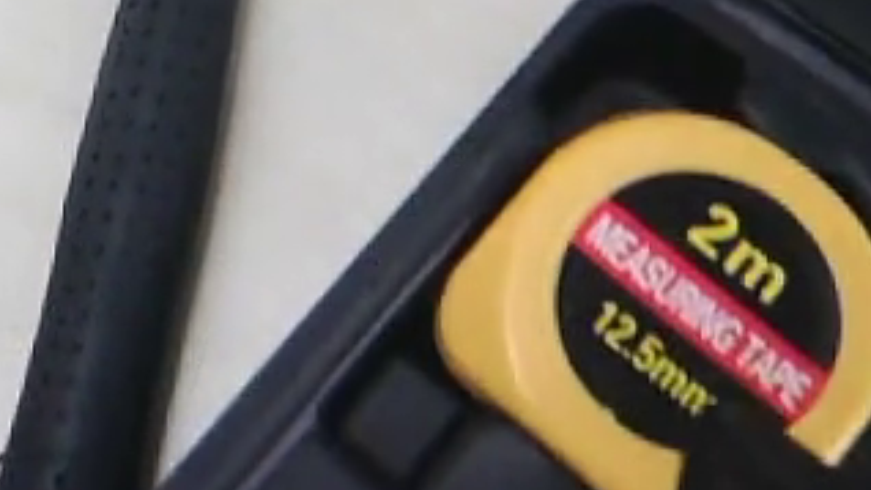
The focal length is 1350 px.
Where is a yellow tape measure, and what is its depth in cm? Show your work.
Position in the image: (669, 294)
Edges: (530, 184), (841, 457)
Size in pixels = √((841 − 530)² + (457 − 184)²) = 414 px
True size ≈ 5.6 cm
Distance from the camera = focal length × true size ÷ size in pixels = 1350 × 5.6 ÷ 414 = 18.3 cm
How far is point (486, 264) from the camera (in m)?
0.200
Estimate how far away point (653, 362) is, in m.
0.192
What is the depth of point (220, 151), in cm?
23.7
